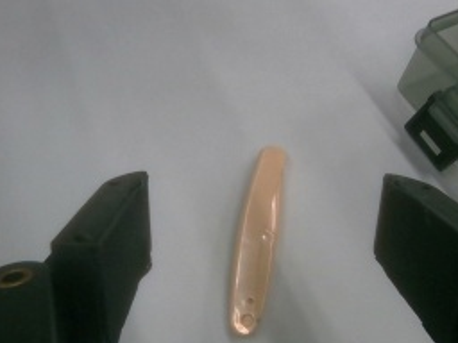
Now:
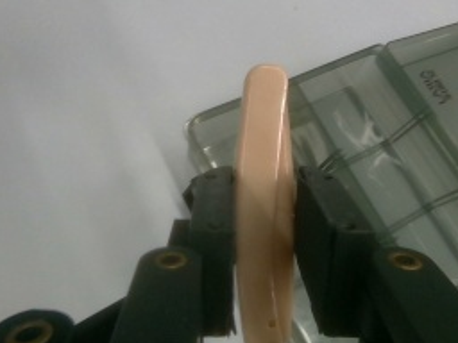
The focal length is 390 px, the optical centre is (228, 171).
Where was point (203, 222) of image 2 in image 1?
on the gripper
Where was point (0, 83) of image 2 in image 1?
[185, 29]
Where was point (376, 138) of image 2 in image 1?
out of view
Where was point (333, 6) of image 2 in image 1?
out of view
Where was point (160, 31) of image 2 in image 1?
out of view
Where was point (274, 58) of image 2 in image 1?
out of view
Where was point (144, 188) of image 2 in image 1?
[351, 124]
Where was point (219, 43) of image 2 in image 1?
out of view
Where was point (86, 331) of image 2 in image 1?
on the gripper
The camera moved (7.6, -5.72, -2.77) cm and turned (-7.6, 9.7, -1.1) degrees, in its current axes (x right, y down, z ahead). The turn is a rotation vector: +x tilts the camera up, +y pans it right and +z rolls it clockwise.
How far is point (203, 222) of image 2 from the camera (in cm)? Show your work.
Match in image 1: it moves with the camera, so can't triangulate
Depth by eye ≈ 7.7 cm
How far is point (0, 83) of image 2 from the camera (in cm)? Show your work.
Match in image 1: (185, 29)
Lens distortion: small
Corrected for the turn = (185, 29) rotated by (7.6, -9.7, 1.1) degrees = (115, -41)
Disparity in y = -41 − 83 = -124 px
Pixels from centre = -41 − 171 = -212 px
Depth = (focal length × move down − pixels from centre × move ahead) ÷ disparity = (390 × (-5.72) − (-212) × (-2.77)) ÷ (-124) = (-2230.8 − 587.24) ÷ (-124) = -2818.04 ÷ (-124) = 22.7 cm
